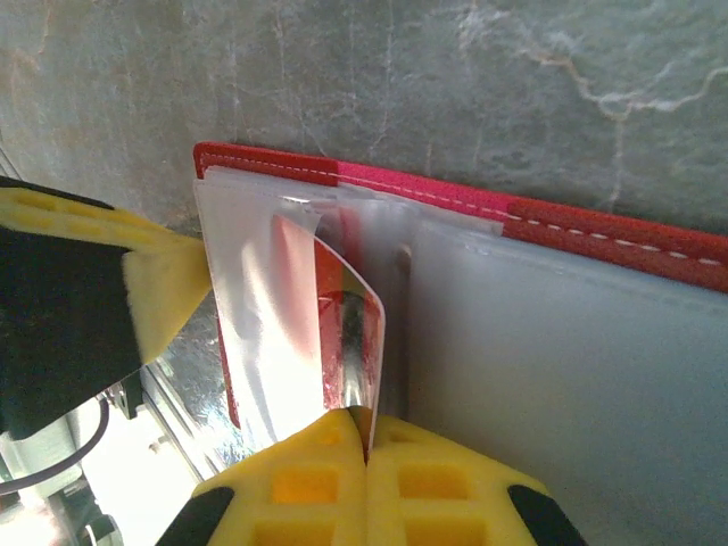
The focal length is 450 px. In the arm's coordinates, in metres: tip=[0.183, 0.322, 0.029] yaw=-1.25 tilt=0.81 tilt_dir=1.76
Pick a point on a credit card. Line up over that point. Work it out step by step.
Credit card: at (350, 330)
Where the gripper would land: (409, 410)
Error right in the picture: about -0.016 m
Error up in the picture: about 0.015 m
Picture right, in the arm's axes = (cos(yaw), sin(yaw)) = (cos(-1.25), sin(-1.25)) = (0.315, -0.949)
Picture up, in the arm's axes = (-sin(yaw), cos(yaw)) = (0.949, 0.315)
Move = error right * picture right + error up * picture up = -0.016 * (0.315, -0.949) + 0.015 * (0.949, 0.315) = (0.009, 0.020) m
New position = tip + move = (0.183, 0.322) + (0.009, 0.020) = (0.192, 0.342) m
Length of the move = sqrt(0.009^2 + 0.020^2) = 0.022 m
Already lined up (within 0.02 m)? 0.022 >= 0.02, so no
